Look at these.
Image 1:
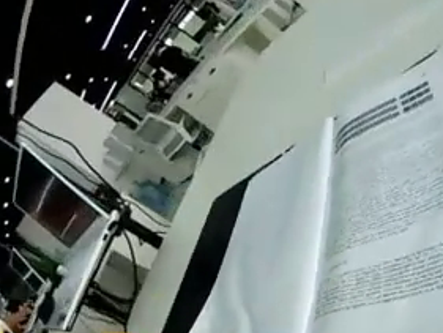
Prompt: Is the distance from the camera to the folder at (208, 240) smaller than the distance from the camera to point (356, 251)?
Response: Nope.

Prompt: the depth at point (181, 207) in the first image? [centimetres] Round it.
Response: Approximately 78 centimetres.

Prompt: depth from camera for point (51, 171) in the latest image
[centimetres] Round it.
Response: 61 centimetres.

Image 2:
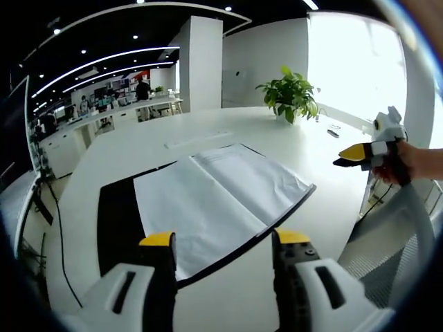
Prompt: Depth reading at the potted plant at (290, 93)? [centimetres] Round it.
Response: 70 centimetres from the camera.

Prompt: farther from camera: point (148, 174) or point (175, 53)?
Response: Point (175, 53) lies farther out.

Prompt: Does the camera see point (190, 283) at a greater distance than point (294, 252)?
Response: Yep.

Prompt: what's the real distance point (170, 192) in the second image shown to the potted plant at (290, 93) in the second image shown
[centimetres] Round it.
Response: I'd say 79 centimetres.

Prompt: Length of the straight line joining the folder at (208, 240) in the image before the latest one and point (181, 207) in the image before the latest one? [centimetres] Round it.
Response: My estimate is 26 centimetres.

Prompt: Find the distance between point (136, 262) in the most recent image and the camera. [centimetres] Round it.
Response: 6 centimetres or so.

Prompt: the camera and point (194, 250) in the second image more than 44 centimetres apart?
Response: Nope.

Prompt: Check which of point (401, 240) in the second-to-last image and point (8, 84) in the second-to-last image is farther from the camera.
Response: point (8, 84) in the second-to-last image

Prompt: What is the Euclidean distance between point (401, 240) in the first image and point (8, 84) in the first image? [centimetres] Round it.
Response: Around 449 centimetres.

